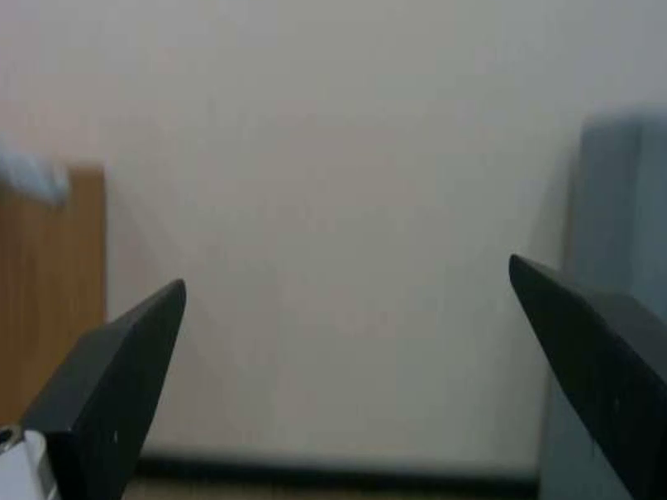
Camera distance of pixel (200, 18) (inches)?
I'd say 26.2 in.
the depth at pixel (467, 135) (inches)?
I'd estimate 29.0 in.
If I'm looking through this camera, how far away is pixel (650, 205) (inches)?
Roughly 24.1 in.
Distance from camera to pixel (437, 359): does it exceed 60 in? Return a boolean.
false
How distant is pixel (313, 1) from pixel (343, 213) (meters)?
They're about 0.279 m apart.
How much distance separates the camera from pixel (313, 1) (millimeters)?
Its depth is about 681 mm.
